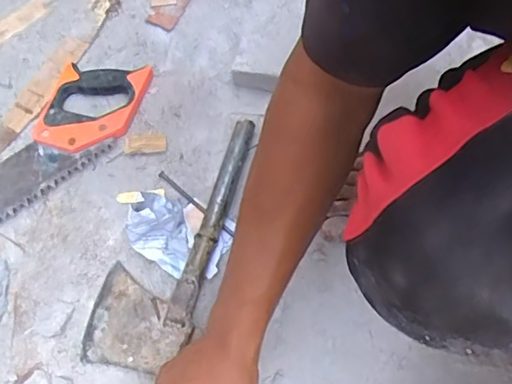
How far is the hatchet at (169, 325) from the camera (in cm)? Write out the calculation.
Edge pixels: (234, 126), (157, 372)
Physical span ~ 30.8 cm
Span in the image = sqrt((234 - 157)**2 + (372 - 126)**2) = 258 px
Focal length ~ 520 px
Distance from the camera = focal length * physical span / span in the image = 520 * 30.8 / 258 = 62.1 cm
